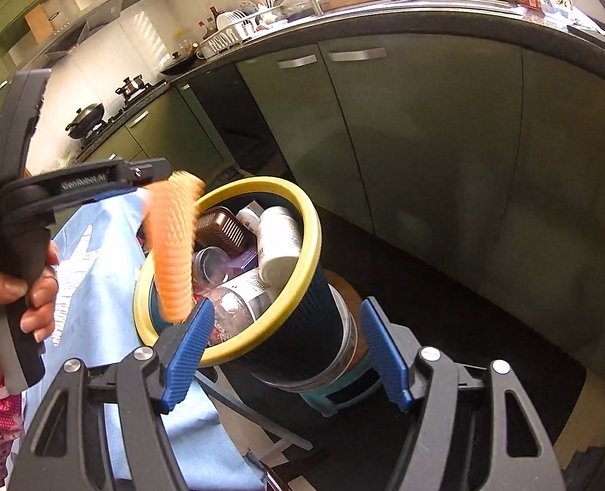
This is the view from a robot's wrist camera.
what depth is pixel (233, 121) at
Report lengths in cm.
107.9 cm
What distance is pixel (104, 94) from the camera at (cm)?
130.6 cm
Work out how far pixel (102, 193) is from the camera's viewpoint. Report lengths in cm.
12.4 cm
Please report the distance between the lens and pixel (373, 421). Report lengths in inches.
24.1 in
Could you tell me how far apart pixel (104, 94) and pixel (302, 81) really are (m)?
1.814 m
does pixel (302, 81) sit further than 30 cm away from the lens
Yes
